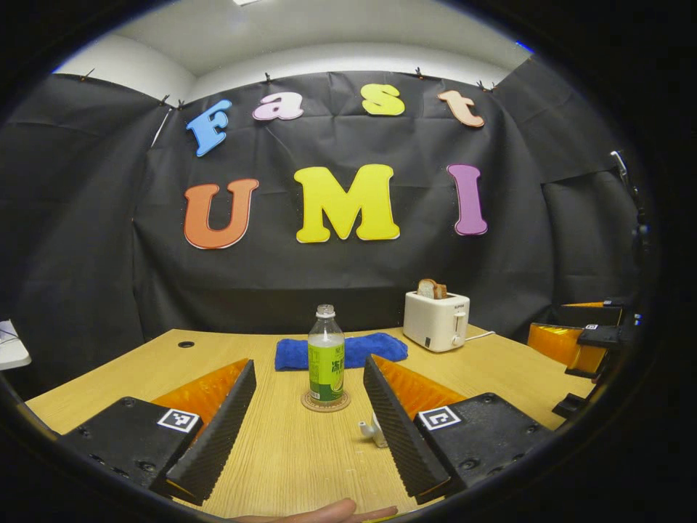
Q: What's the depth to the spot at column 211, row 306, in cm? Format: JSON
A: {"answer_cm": 65.0}
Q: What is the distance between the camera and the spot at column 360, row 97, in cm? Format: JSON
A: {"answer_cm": 72.3}
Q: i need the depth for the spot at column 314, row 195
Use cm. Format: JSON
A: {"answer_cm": 68.9}
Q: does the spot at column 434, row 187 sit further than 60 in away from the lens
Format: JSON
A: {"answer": false}
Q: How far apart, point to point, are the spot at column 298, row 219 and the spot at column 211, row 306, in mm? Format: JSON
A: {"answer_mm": 437}
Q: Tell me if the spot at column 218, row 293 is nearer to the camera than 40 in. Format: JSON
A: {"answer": true}
